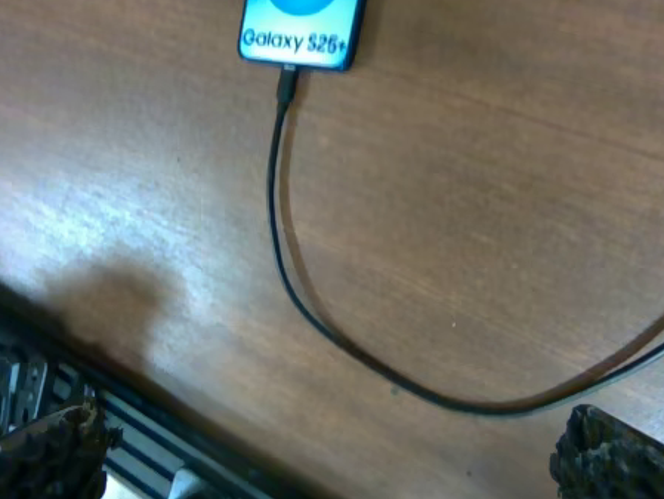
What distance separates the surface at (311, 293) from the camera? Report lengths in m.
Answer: I'd say 0.292 m.
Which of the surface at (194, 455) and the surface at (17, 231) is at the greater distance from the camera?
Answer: That's the surface at (17, 231).
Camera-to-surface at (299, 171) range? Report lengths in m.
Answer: Roughly 0.290 m from the viewpoint.
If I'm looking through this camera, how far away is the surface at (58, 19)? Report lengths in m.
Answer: Roughly 0.358 m from the viewpoint.
